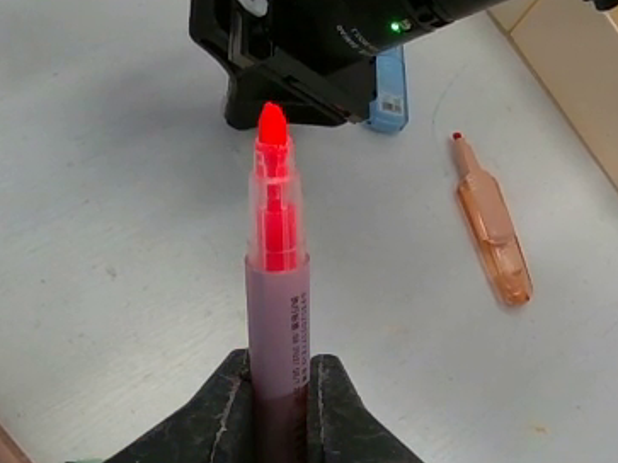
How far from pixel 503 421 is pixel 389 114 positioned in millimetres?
196

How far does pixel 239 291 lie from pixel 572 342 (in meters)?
0.212

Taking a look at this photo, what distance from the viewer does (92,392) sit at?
12.57 inches

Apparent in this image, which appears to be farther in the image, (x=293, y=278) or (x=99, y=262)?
(x=99, y=262)

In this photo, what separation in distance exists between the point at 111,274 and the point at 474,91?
27.3 centimetres

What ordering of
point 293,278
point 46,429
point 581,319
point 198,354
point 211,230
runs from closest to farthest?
point 293,278 < point 46,429 < point 198,354 < point 211,230 < point 581,319

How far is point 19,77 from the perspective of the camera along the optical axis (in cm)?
37.2

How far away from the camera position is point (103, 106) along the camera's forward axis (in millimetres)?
380

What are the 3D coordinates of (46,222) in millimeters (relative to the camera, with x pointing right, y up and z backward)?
(-135, 4, -345)

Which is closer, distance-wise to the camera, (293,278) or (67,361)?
(293,278)

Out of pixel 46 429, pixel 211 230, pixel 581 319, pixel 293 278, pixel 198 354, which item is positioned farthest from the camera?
pixel 581 319

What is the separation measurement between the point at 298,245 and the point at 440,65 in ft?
1.256

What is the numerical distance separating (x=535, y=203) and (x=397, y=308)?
131 millimetres

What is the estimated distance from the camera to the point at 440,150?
437mm

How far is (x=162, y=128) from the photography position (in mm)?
385

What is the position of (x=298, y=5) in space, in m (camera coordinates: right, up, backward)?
(-0.004, 0.093, -0.287)

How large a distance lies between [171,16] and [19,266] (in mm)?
179

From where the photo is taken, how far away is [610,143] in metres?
0.458

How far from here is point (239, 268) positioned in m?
0.366

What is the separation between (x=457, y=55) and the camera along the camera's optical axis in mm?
472

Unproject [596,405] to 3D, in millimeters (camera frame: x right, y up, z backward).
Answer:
(176, -107, -399)

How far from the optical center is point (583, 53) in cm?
44.6

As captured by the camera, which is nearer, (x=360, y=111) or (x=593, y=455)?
(x=360, y=111)
